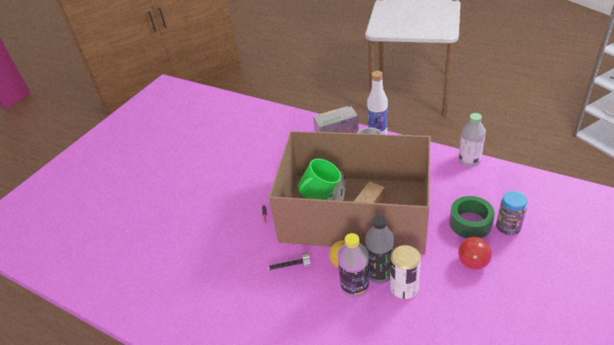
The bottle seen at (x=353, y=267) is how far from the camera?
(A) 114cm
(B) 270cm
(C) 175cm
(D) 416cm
(A)
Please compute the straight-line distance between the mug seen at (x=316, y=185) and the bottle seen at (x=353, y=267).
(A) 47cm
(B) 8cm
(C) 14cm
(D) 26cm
(D)
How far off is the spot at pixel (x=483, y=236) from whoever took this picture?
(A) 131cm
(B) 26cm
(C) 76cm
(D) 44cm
(A)
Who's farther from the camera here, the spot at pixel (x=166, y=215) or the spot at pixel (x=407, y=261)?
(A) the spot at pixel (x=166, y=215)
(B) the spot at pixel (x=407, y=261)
(A)
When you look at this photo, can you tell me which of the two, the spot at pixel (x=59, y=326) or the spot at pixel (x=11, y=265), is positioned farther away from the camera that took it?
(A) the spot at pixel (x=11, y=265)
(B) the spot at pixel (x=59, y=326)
(B)
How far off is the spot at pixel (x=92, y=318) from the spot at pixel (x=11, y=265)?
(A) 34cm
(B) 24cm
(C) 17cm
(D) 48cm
(A)
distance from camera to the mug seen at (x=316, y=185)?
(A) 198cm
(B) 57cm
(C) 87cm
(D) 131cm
(D)
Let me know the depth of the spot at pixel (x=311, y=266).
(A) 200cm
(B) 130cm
(B)
